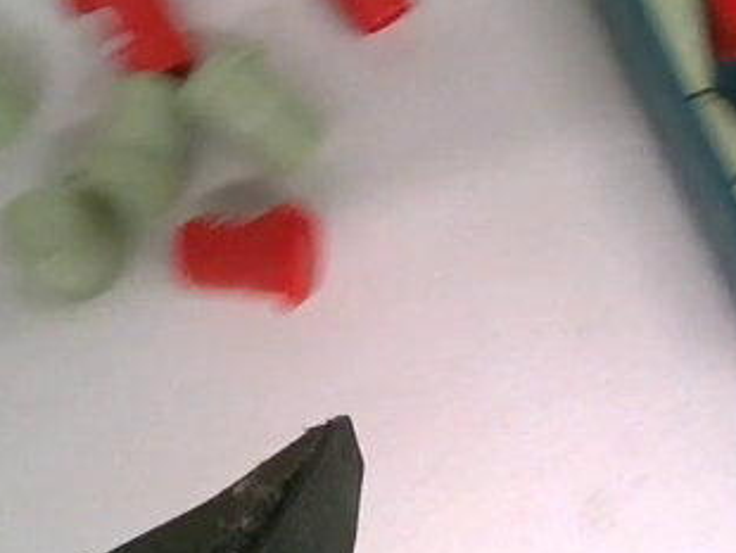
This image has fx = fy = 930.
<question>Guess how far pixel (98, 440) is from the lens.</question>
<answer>33.0 centimetres</answer>
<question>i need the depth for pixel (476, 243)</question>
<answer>33.7 centimetres</answer>
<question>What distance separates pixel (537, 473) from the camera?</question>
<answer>32.1 centimetres</answer>
